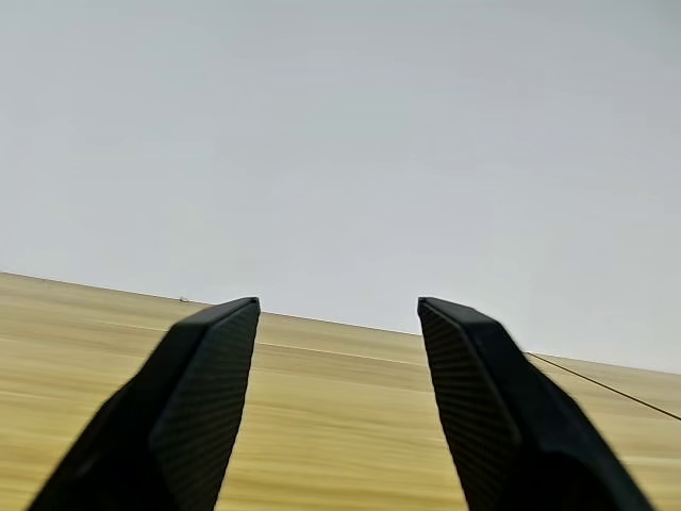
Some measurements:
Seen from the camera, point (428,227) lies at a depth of 70 centimeters.
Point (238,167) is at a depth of 65 centimeters.
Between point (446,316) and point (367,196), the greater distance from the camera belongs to point (367,196).
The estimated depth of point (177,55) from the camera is 61 centimeters.
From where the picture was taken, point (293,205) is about 67 centimeters away.
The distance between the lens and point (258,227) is 67 centimeters.
